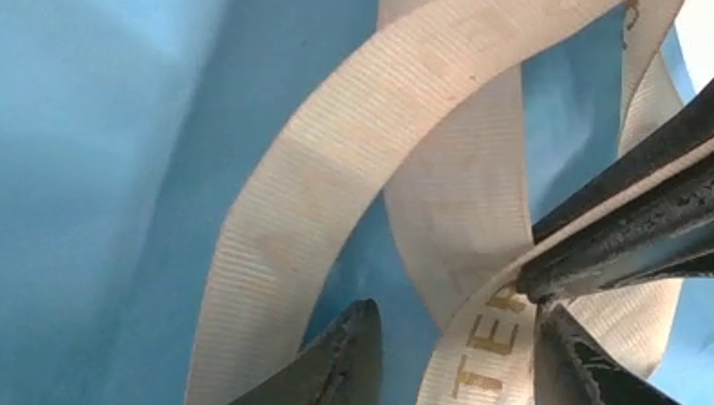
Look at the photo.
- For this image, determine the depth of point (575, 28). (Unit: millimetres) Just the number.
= 120
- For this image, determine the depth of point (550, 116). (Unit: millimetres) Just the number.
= 165
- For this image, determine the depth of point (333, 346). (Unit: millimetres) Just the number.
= 117
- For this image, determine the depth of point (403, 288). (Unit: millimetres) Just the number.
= 151
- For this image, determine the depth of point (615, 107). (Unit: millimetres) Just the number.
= 172
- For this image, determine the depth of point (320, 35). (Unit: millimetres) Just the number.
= 149
